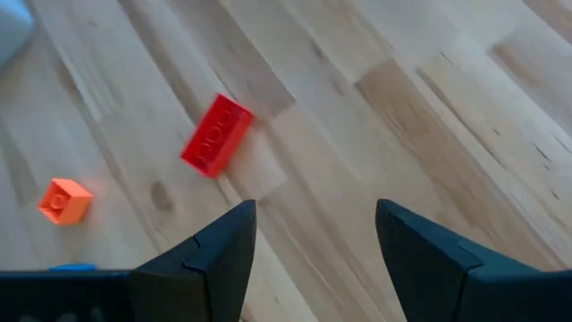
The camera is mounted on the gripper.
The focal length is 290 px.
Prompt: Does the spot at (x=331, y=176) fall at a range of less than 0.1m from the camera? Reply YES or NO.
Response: NO

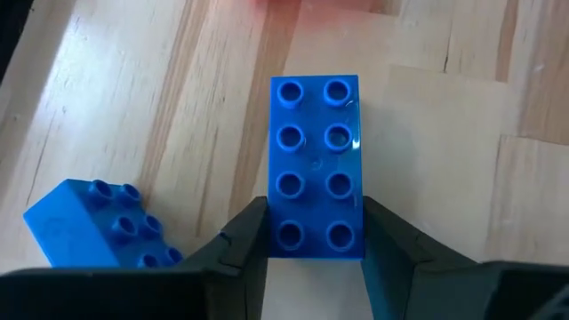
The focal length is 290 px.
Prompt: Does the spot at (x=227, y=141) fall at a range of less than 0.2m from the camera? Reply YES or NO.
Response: YES

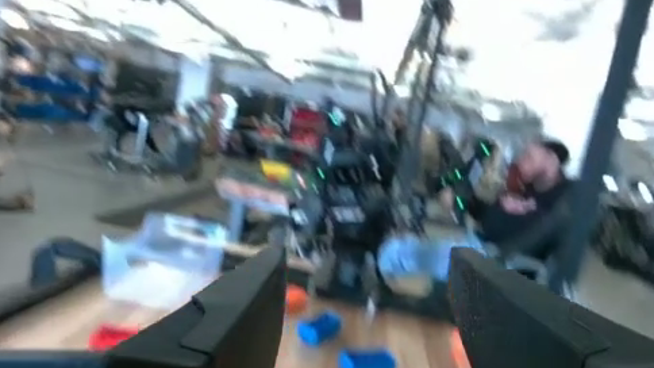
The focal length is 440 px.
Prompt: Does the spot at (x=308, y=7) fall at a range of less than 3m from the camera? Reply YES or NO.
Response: NO

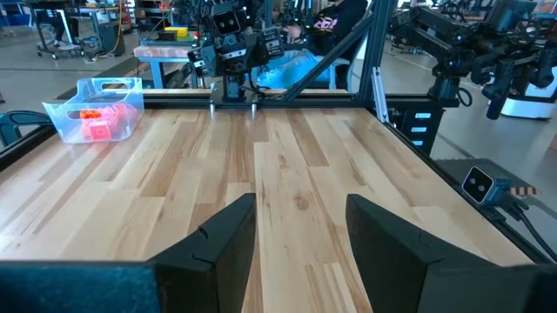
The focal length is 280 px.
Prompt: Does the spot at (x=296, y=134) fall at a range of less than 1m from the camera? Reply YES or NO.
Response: YES

